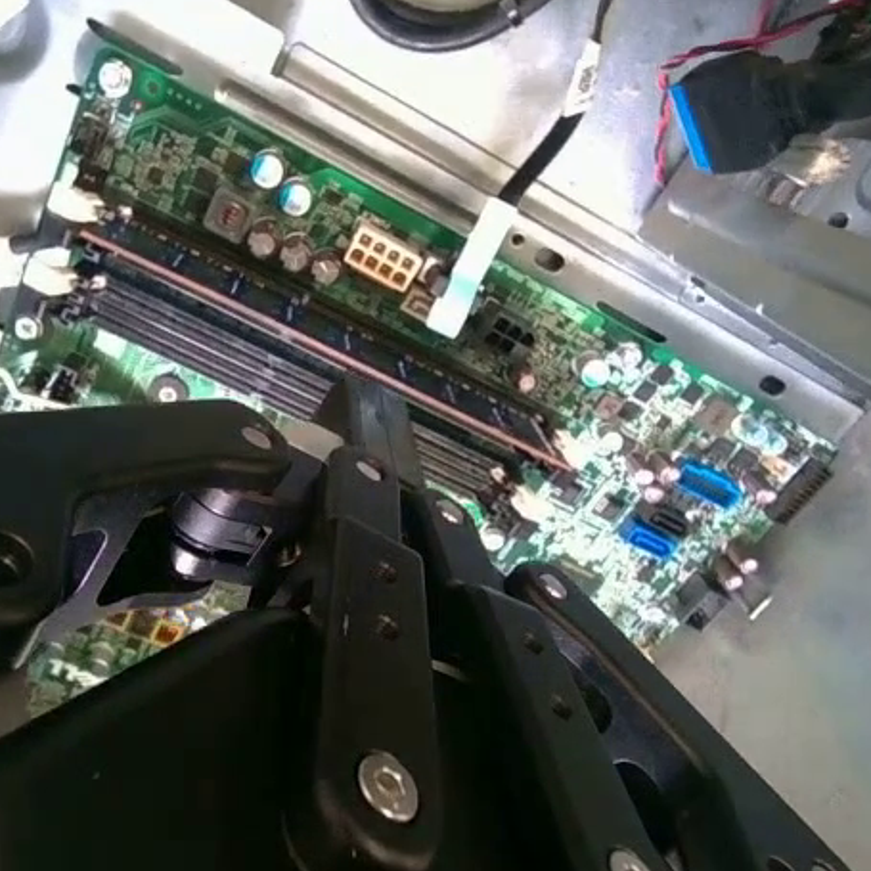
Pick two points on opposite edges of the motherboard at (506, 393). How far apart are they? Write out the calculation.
True size ≈ 23.4 cm
Edges: (69, 234), (803, 501)
Size in pixels = √((803 - 69)² + (501 - 234)²) = 781 px
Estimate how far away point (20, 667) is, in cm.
7.1
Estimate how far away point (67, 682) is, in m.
0.28
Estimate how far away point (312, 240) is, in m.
0.20
